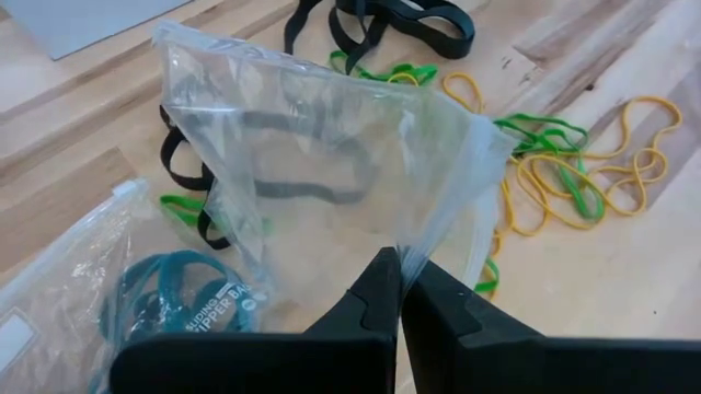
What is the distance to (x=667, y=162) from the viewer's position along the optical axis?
277mm

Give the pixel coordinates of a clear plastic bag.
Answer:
(318, 164)

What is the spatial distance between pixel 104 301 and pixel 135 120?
0.147 meters

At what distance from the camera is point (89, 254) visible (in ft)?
0.776

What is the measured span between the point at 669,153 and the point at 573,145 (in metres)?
0.077

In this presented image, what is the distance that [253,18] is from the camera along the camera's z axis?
0.335 meters

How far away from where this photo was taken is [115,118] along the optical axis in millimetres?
284

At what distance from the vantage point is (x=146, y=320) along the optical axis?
0.189 meters

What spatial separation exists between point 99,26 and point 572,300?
1.432ft

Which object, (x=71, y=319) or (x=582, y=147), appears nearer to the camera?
(x=71, y=319)

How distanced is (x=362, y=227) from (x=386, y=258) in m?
0.151

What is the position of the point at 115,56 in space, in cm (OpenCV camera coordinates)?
(-21.2, -12.8, 31.2)

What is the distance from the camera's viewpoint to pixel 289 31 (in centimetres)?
31.6

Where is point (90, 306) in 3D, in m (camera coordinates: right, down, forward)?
(-0.168, 0.068, 0.223)

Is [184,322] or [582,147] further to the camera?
[582,147]

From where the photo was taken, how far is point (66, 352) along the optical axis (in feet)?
0.694

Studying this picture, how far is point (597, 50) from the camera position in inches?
12.83

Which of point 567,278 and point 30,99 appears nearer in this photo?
point 567,278
